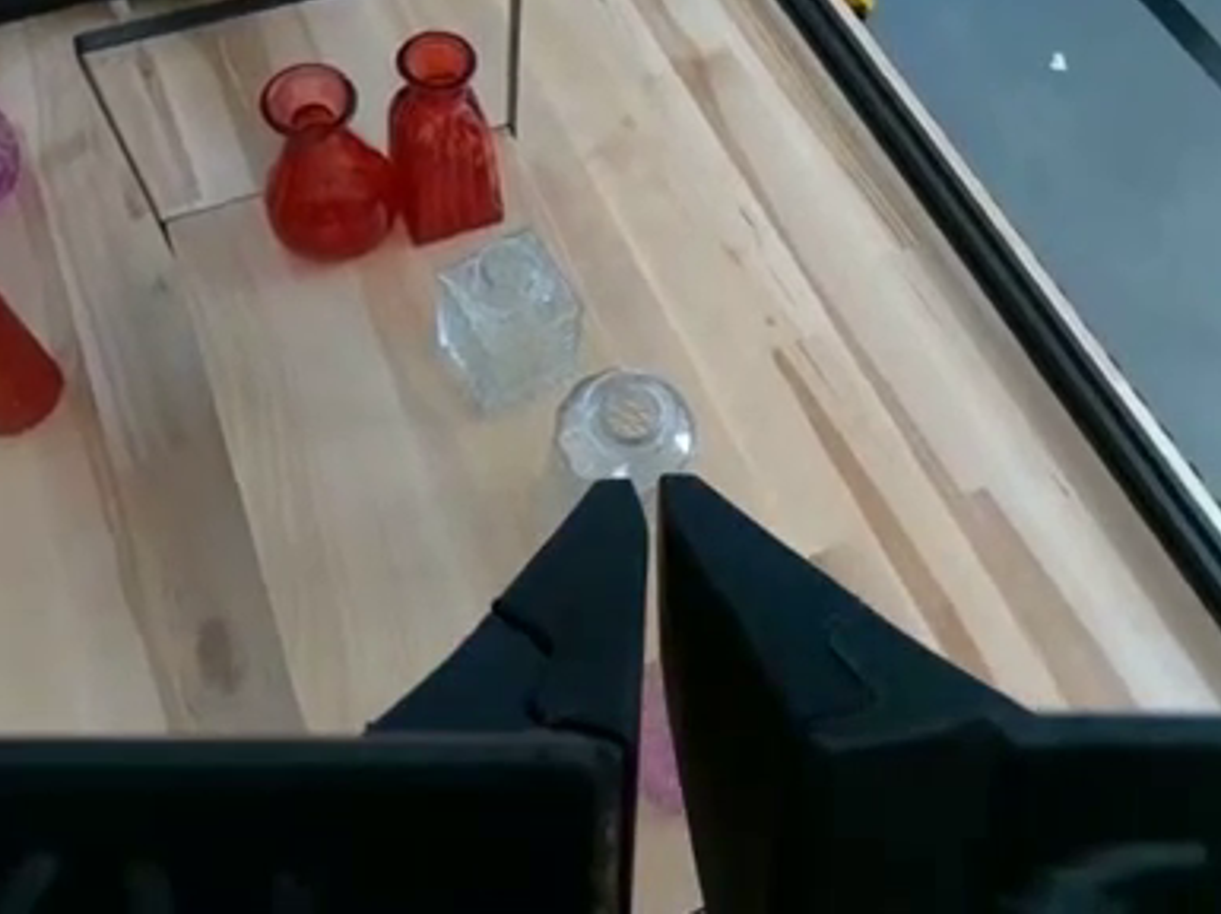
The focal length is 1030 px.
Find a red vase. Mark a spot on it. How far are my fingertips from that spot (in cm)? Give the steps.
Where the fingertips would meet: at (648, 519), depth ≈ 10.9 cm
Red vase: at (442, 138), depth ≈ 50.0 cm
Ahead = object depth - fingertip depth = 50.0 - 10.9 = 39.1 cm
Right of the fingertips ≈ -6.2 cm
Down from the fingertips ≈ -11.8 cm
Straight-line distance = sqrt(ahead^2 + right^2 + down^2) = sqrt(39.1^2 + (-6.2)^2 + (-11.8)^2) = 41.3 cm
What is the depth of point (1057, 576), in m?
0.539
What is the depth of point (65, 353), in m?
0.564
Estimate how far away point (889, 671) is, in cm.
6.5
